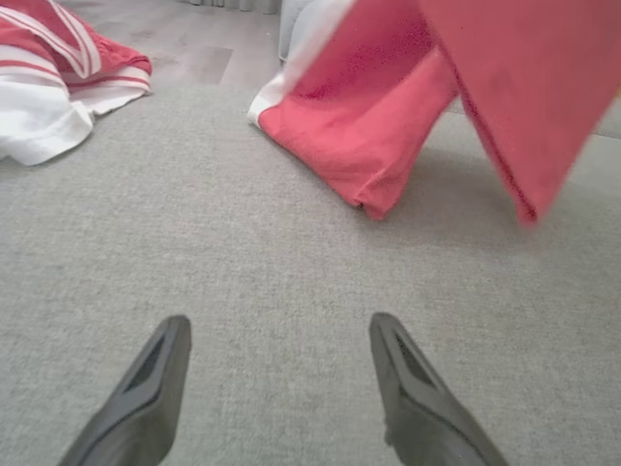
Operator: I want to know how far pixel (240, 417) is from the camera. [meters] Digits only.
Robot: 0.146
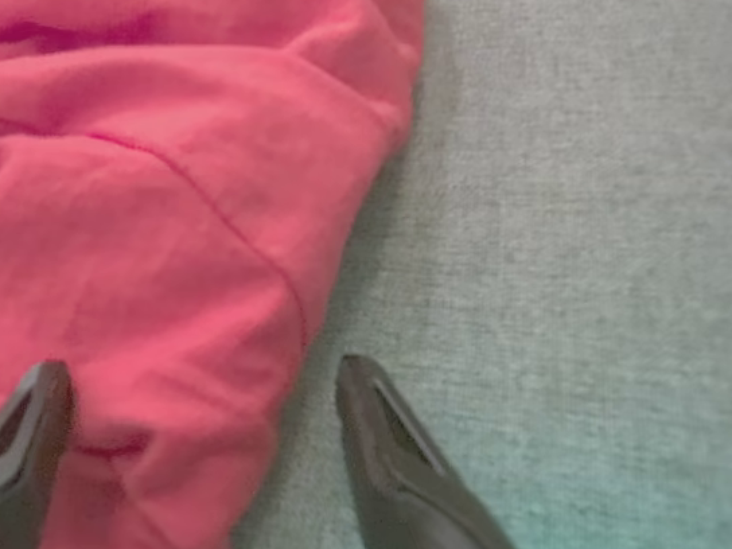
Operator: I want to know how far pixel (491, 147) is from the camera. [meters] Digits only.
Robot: 0.149
